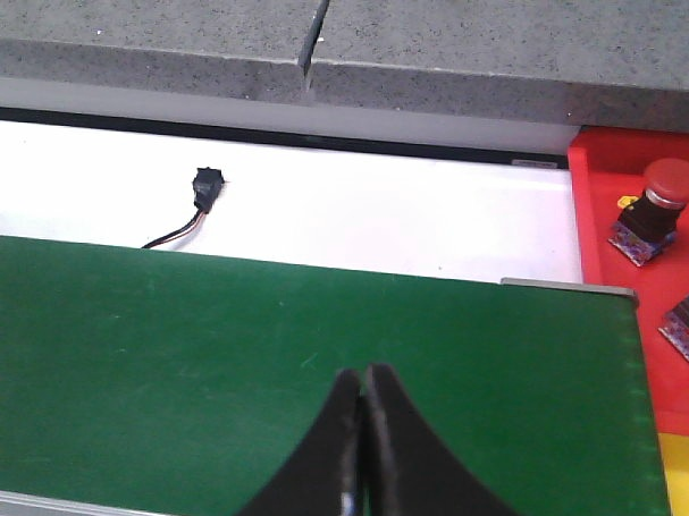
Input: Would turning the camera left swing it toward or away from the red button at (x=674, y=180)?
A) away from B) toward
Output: A)
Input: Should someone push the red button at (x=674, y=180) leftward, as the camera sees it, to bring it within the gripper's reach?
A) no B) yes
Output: B)
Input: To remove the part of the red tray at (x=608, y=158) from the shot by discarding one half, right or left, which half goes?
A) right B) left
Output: A)
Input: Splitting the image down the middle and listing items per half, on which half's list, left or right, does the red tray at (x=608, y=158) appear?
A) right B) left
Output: A)
